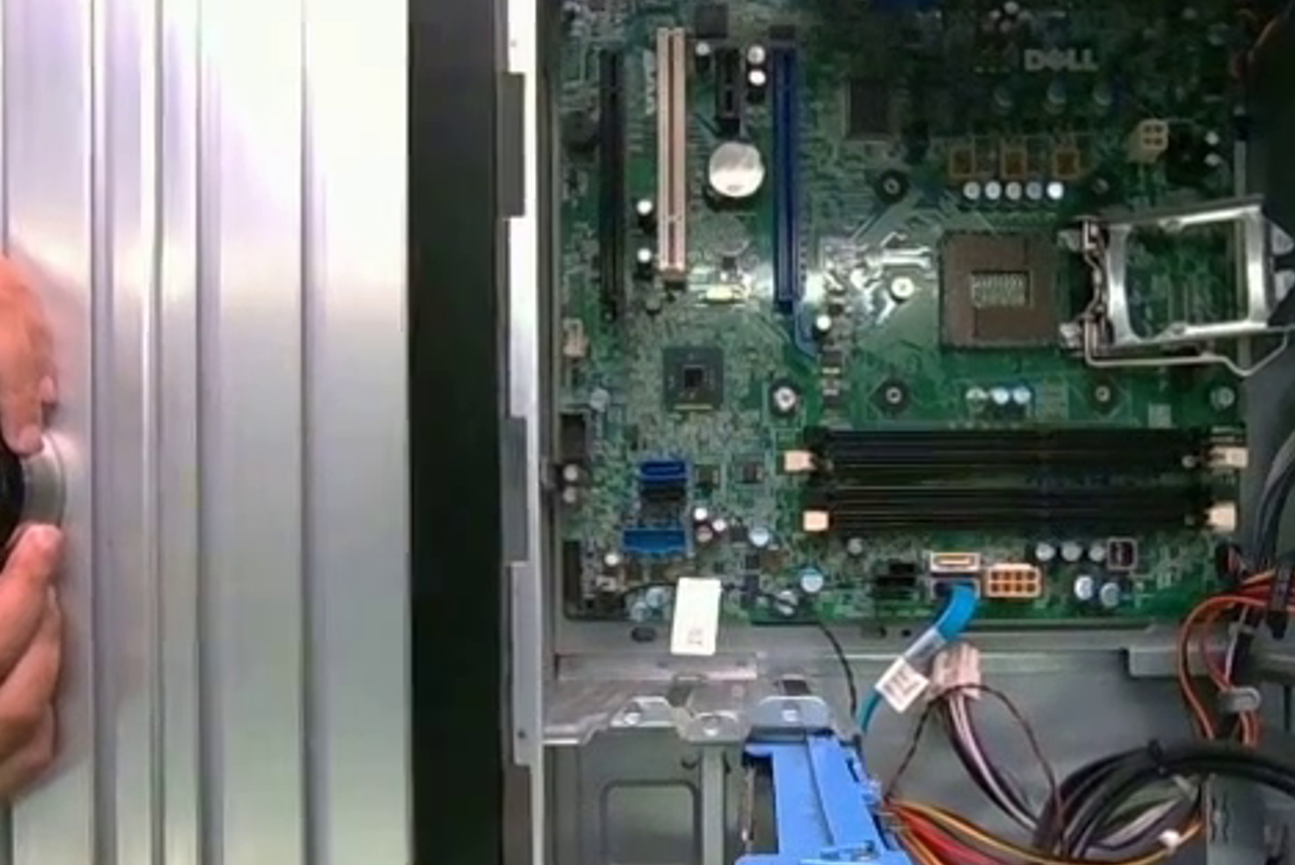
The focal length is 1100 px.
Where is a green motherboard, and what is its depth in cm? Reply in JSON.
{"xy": [832, 399], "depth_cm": 39.4}
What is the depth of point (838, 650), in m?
0.398
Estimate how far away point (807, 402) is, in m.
0.394
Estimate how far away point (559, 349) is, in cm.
39.3
